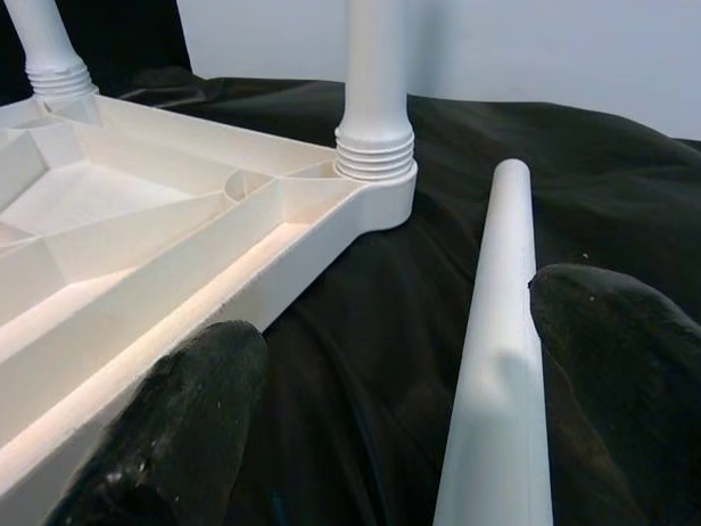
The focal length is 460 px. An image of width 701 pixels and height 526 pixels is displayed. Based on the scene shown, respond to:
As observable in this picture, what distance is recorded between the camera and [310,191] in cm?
26.8

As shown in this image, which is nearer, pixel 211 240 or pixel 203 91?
pixel 211 240

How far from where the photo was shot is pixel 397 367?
0.20m

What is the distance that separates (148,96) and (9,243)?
1.146ft

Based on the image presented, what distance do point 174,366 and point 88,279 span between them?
0.20m

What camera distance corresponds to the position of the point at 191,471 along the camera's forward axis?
65 millimetres

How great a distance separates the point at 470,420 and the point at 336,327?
8.2 centimetres

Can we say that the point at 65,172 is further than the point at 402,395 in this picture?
Yes

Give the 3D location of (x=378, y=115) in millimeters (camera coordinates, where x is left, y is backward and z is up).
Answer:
(-15, -252, 81)

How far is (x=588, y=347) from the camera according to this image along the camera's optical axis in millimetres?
79

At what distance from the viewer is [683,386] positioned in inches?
2.44

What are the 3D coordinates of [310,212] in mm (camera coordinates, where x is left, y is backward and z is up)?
(24, -271, 30)

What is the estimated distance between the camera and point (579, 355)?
3.21 inches

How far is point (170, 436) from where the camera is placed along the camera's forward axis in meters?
0.06

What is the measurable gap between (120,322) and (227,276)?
0.06 m

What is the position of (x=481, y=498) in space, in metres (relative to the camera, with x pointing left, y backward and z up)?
(-0.038, -0.132, -0.067)

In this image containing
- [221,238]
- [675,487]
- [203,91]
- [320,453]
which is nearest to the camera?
[675,487]

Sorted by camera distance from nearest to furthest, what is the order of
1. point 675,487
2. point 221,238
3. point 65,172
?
point 675,487
point 221,238
point 65,172

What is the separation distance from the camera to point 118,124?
1.212 ft

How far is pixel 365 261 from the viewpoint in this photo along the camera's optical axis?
0.848 feet

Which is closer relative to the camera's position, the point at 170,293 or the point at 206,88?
the point at 170,293

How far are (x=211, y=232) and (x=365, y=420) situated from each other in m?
0.12

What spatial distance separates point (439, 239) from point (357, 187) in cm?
6.3
